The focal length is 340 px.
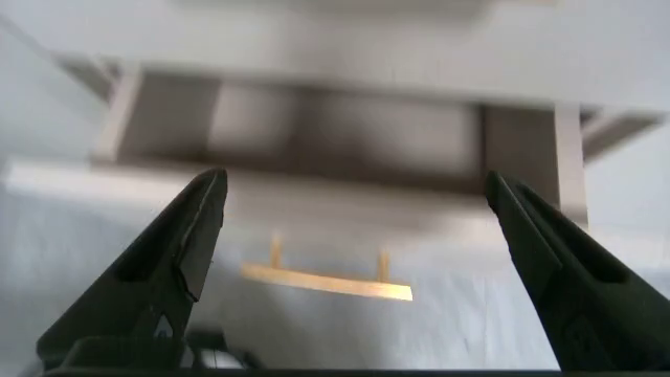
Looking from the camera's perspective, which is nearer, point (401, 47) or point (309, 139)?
point (401, 47)

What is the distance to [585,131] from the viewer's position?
0.235 meters

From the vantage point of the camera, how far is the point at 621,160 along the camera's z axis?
27.2 centimetres

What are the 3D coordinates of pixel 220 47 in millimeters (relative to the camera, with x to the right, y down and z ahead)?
(-63, -77, 189)

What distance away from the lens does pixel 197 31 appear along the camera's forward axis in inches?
7.08

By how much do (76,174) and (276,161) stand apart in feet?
0.661

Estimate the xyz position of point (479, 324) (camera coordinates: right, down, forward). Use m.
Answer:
(0.283, 0.268, 0.664)

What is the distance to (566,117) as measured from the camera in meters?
0.229

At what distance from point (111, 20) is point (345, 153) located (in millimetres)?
268

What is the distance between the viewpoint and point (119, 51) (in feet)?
0.671

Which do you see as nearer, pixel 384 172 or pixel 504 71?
pixel 504 71

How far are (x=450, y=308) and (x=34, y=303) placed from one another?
0.836m

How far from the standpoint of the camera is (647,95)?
0.191 meters

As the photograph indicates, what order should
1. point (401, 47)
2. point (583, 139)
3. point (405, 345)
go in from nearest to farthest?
1. point (401, 47)
2. point (583, 139)
3. point (405, 345)

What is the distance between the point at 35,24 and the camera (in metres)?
0.191

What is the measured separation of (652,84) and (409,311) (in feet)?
1.888

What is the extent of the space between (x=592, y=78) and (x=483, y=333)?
1.995ft

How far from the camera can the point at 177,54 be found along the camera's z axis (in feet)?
0.658

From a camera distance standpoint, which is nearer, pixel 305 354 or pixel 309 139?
pixel 309 139

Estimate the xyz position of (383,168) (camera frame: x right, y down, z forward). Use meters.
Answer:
(0.058, -0.021, 0.401)

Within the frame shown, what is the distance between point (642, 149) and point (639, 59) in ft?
0.400

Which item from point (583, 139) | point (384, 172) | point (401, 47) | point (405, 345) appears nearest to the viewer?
point (401, 47)

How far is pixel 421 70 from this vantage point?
0.192 m
